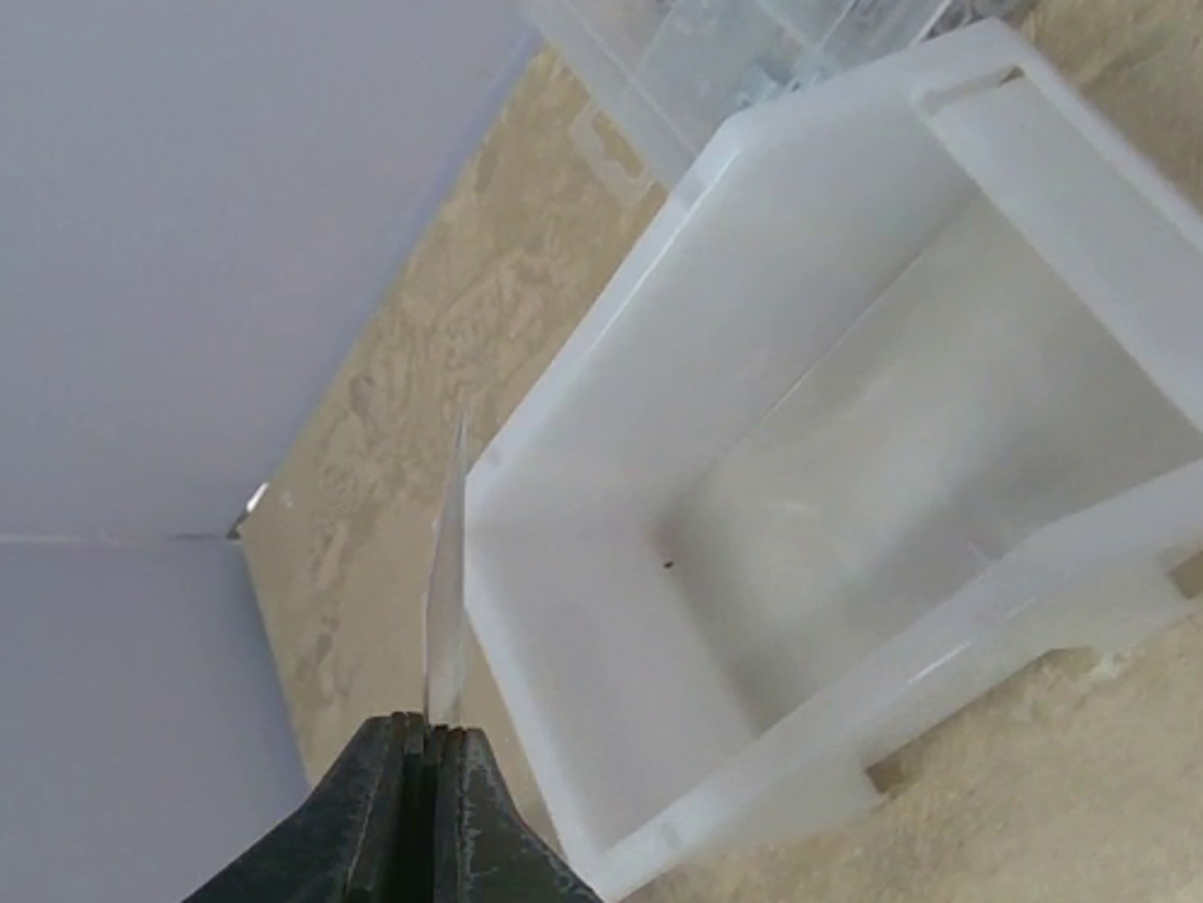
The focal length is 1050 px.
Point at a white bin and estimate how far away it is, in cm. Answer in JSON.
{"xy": [928, 388], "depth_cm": 26.4}
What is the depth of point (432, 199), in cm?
44.8
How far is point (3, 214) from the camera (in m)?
0.384
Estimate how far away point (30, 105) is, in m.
0.351
